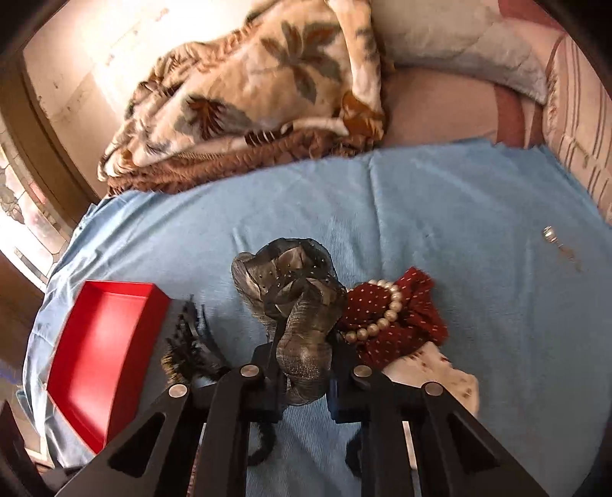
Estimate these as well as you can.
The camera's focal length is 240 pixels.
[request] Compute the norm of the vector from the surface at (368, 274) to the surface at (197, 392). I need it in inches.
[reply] 7.4 inches or so.
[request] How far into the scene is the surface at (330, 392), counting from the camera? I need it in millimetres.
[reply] Roughly 71 millimetres from the viewpoint.
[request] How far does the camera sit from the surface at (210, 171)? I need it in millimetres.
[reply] The surface at (210, 171) sits about 416 millimetres away.
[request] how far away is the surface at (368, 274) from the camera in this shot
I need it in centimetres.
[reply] 22.1 centimetres.
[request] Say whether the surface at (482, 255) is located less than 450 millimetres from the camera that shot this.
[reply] yes
